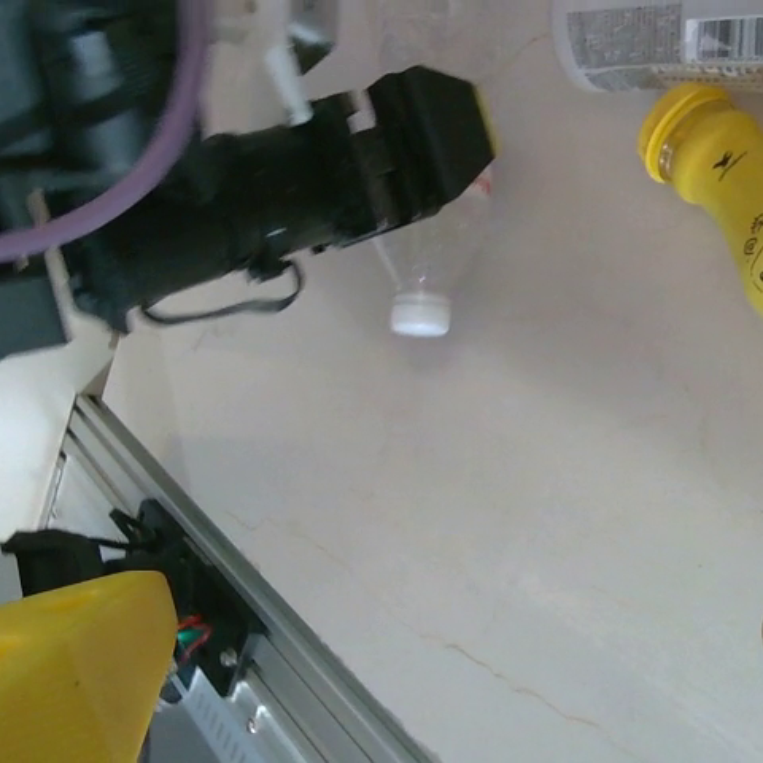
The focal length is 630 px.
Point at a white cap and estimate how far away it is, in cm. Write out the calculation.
Pixel: (420, 317)
Edge pixels: (391, 315), (450, 315)
Apparent span = 450 - 391 = 59 px
True span: about 3.4 cm
Distance from the camera = focal length * true span / apparent span = 630 * 3.4 / 59 = 36.3 cm
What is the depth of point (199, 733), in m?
0.499
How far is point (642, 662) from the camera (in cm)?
29.0
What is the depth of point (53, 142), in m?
0.192
